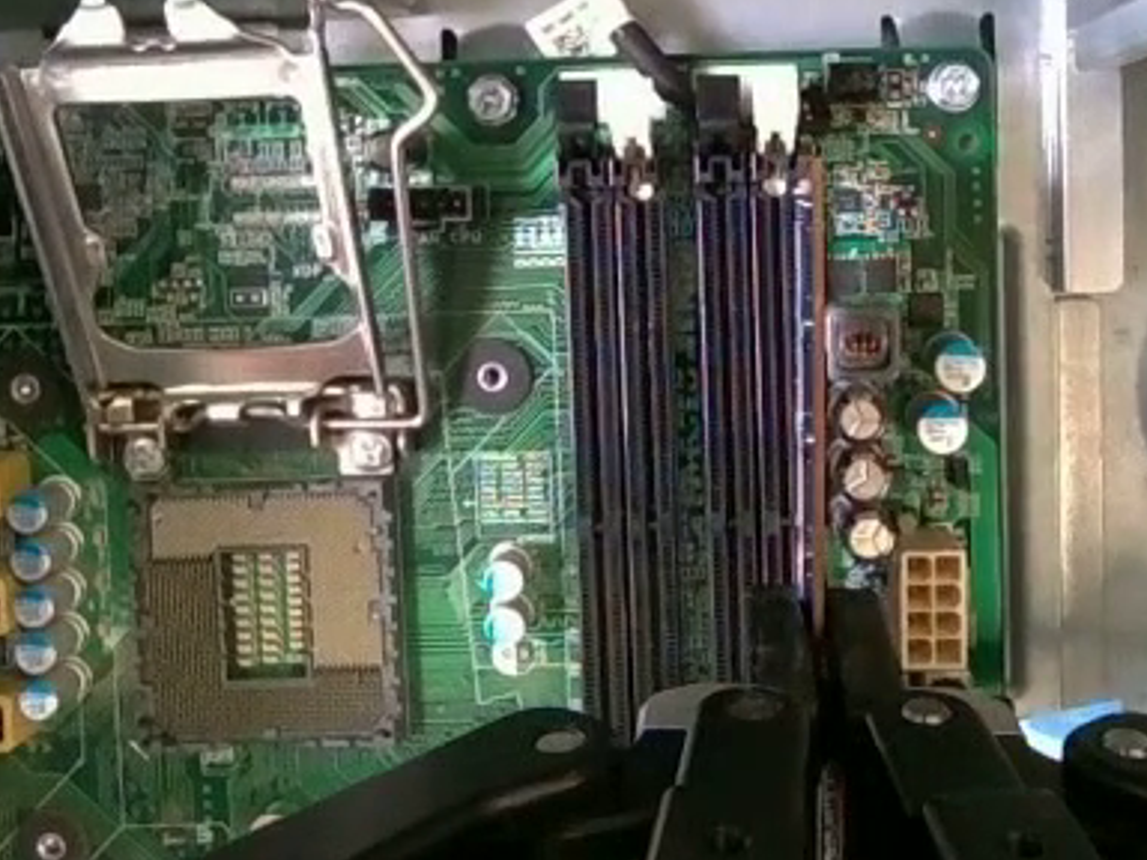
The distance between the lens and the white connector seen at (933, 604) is 7.0 inches.
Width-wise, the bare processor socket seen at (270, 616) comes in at 1.6 inches.
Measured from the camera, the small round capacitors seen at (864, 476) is 7.0 inches away.
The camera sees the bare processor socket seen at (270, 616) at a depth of 7.4 inches.
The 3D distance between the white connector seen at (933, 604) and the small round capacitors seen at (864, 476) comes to 0.9 inches.
